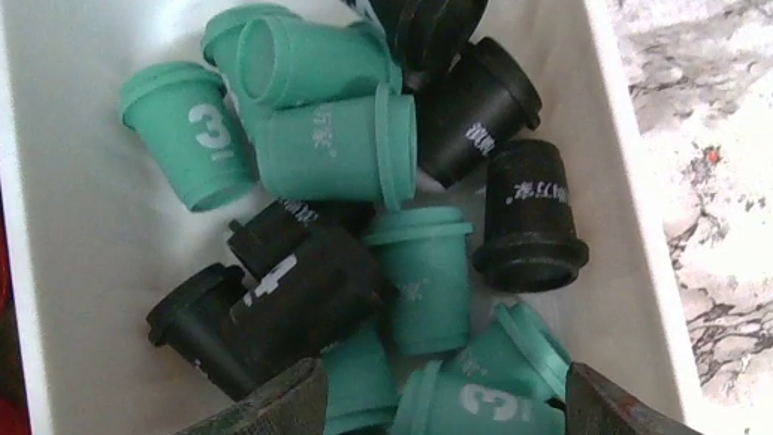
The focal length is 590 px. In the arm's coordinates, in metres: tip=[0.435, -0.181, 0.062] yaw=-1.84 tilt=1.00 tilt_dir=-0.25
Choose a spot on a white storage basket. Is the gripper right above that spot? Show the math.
White storage basket: at (78, 226)
Spot straight below the gripper: (427, 373)
Error right in the picture ≈ -0.101 m
Error up in the picture ≈ 0.043 m
Picture right, in the arm's axes = (cos(yaw), sin(yaw)) = (cos(-1.84), sin(-1.84)) = (-0.266, -0.964)
Picture up, in the arm's axes = (-sin(yaw), cos(yaw)) = (0.964, -0.266)
Move = error right × picture right + error up × picture up = -0.101 × (-0.266, -0.964) + 0.043 × (0.964, -0.266) = (0.068, 0.086) m
Goal = tip + move = (0.435, -0.181) + (0.068, 0.086) = (0.503, -0.095) m
Distance to move = √(0.068² + 0.086²) = 0.110 m
Lined up (within 0.02 m)? 0.110 ≥ 0.02, so no
